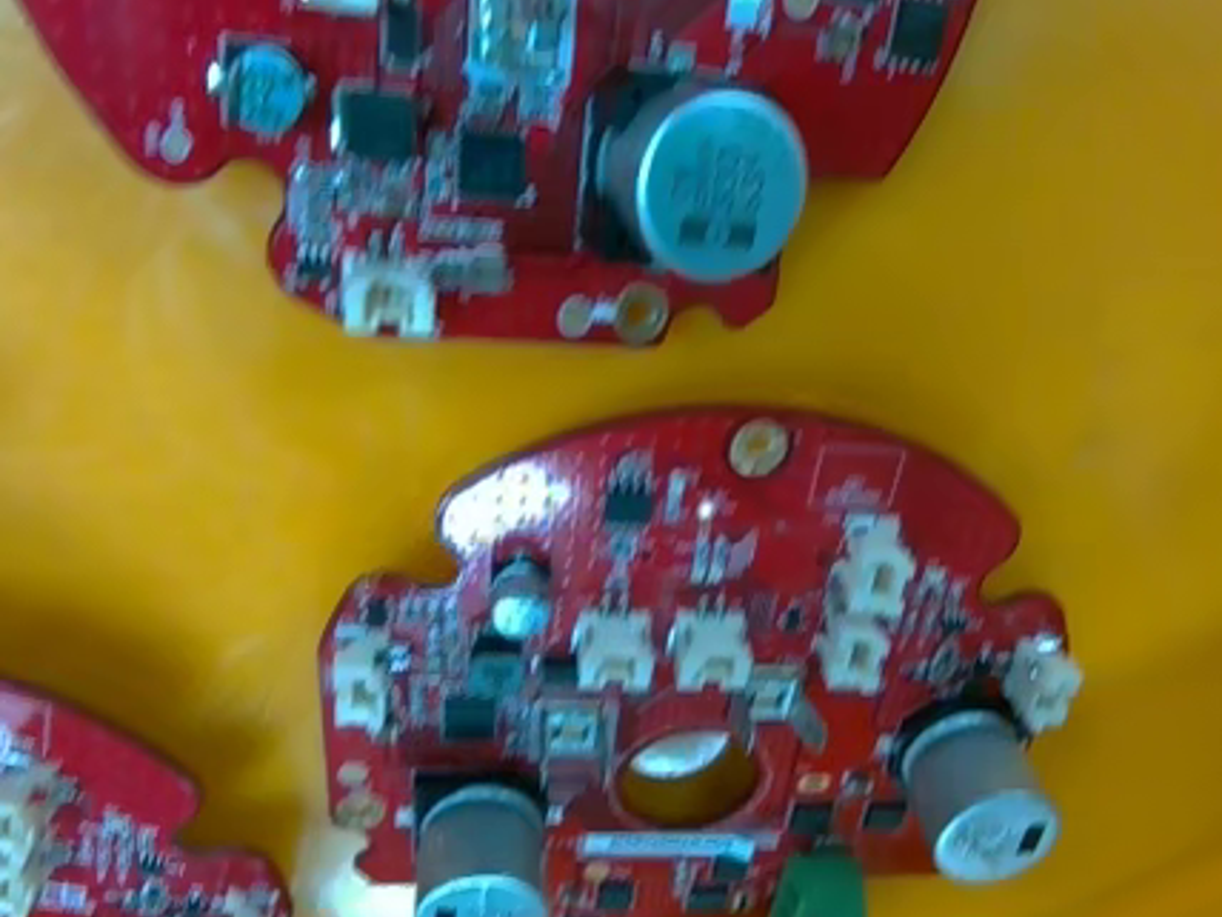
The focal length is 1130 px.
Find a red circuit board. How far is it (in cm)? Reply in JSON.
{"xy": [663, 515], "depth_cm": 12.1}
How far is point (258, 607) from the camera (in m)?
0.13
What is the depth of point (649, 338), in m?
0.12
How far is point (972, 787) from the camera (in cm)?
13.5
